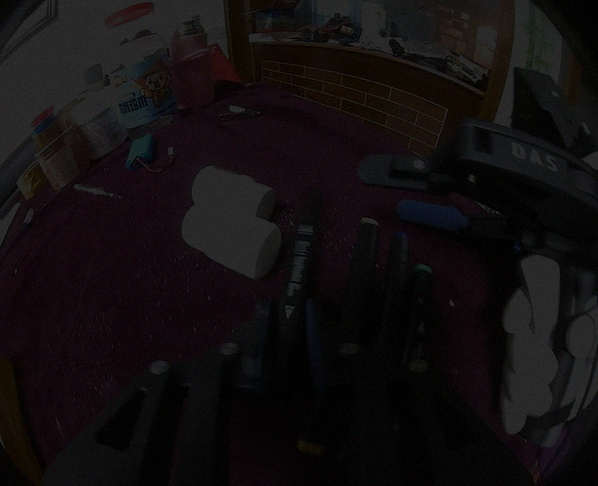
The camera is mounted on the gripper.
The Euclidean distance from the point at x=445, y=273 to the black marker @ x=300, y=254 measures 0.109 m.
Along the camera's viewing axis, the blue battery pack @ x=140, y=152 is 0.222 m out.
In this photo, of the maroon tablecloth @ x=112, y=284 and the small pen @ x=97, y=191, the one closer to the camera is the maroon tablecloth.
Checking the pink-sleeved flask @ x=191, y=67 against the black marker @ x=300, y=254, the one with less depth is the black marker.
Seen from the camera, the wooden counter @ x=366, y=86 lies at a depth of 0.640 m.
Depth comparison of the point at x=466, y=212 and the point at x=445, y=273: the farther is the point at x=466, y=212.
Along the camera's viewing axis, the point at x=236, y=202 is 0.142 m out.
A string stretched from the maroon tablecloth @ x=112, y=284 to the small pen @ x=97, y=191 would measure 0.149 m.
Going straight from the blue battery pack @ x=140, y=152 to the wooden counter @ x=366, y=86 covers 0.768 m.
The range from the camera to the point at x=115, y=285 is 0.136 m.
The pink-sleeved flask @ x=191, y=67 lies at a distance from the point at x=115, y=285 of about 0.344 m.
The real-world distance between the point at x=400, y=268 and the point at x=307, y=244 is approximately 0.060 m.
